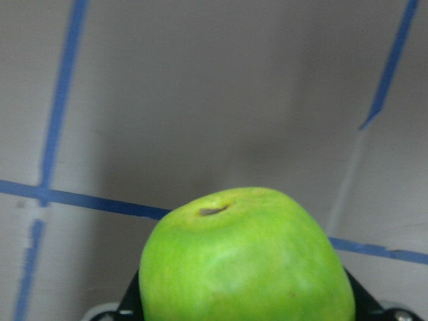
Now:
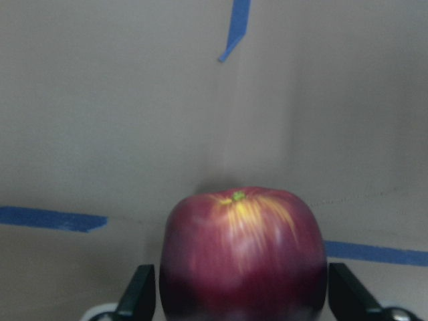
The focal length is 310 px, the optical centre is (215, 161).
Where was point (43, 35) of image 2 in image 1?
[246, 108]
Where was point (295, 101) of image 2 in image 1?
[403, 157]
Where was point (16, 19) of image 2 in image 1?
[230, 96]
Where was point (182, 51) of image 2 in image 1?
[334, 121]
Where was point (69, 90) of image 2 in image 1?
[258, 145]
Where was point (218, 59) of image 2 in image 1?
[357, 127]
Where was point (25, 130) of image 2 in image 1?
[228, 170]
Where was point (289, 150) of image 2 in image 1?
[394, 189]
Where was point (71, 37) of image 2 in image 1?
[264, 110]
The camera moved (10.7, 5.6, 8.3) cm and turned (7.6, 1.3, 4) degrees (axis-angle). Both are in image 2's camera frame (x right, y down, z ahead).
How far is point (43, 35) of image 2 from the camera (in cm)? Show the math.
Match in image 1: (246, 108)
Lens distortion: small
Corrected for the turn = (246, 108) rotated by (-7.6, -1.3, -4) degrees = (236, 148)
Shift in x = 236 - 43 = 193 px
Pixels from centre = 236 - 215 = 21 px
Depth = (focal length * move right - pixels from centre * move ahead) / shift = (310 * 10.7 - 21 * 8.3) / 193 = (3317 - 174.3) / 193 = 3142.7 / 193 = 16.3 cm
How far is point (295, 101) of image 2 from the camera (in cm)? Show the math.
Match in image 1: (403, 157)
Lens distortion: small
Corrected for the turn = (403, 157) rotated by (-7.6, -1.3, -4) degrees = (395, 185)
Shift in x = 395 - 295 = 100 px
Pixels from centre = 395 - 215 = 180 px
Depth = (focal length * move right - pixels from centre * move ahead) / shift = (310 * 10.7 - 180 * 8.3) / 100 = (3317 - 1494) / 100 = 1823 / 100 = 18.2 cm
